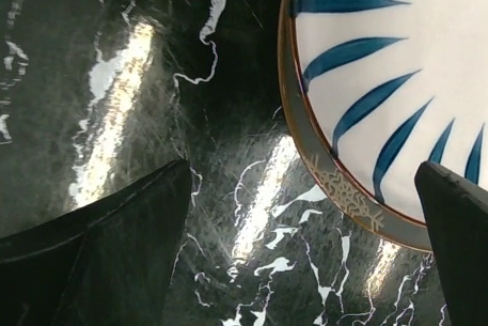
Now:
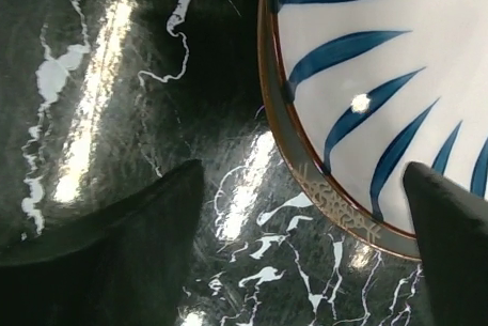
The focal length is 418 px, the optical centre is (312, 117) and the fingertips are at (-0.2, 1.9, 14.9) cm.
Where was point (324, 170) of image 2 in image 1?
[332, 154]
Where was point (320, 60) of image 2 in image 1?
[331, 60]
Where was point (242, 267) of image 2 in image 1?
[258, 257]
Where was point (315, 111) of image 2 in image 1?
[325, 105]
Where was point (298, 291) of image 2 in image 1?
[308, 282]
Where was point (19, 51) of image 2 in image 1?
[76, 55]
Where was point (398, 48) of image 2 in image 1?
[397, 52]
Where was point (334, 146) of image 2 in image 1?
[341, 135]
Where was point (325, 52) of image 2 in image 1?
[334, 54]
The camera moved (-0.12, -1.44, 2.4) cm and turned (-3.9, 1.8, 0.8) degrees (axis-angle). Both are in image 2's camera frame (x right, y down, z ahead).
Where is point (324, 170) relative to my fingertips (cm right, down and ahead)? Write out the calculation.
In image 1: (332, 154)
Lens distortion: small
With the camera's turn undone = (332, 154) rotated by (3.9, -1.8, -0.8) degrees = (319, 125)
Disparity in y = 125 − 170 = -45 px
Pixels from centre = 125 − 117 = 8 px
Depth = (focal length × move down − pixels from centre × move ahead) / disparity = (418 × (-1.44) − 8 × 2.4) / (-45) = (-601.92 − 19.2) / (-45) = -621.12 / (-45) = 13.8 cm
Right of the camera = (x − centre x) × depth / focal length = (324 − 312) × 13.8 / 418 = 0.4 cm
Down from the camera = (y − centre y) × depth / focal length = (170 − 117) × 13.8 / 418 = 1.7 cm
From the fingertips = (right, down, depth) − fingertips = (0.4, 1.7, 13.8) − (-0.2, 1.9, 14.9) = (0.6, -0.2, -1.1) cm
Between the fingers? yes
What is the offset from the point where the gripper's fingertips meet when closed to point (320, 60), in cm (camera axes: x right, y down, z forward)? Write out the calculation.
In image 1: (331, 60)
Lens distortion: small
With the camera's turn undone = (331, 60) rotated by (3.9, -1.8, -0.8) degrees = (317, 31)
Disparity in y = 31 − 60 = -29 px
Pixels from centre = 31 − 117 = -86 px
Depth = (focal length × move down − pixels from centre × move ahead) / disparity = (418 × (-1.44) − (-86) × 2.4) / (-29) = (-601.92 − (-206.4)) / (-29) = -395.52 / (-29) = 13.6 cm
Right of the camera = (x − centre x) × depth / focal length = (320 − 312) × 13.6 / 418 = 0.3 cm
Down from the camera = (y − centre y) × depth / focal length = (60 − 117) × 13.6 / 418 = -1.9 cm
From the fingertips = (right, down, depth) − fingertips = (0.3, -1.9, 13.6) − (-0.2, 1.9, 14.9) = (0.5, -3.8, -1.3) cm
Between the fingers? no
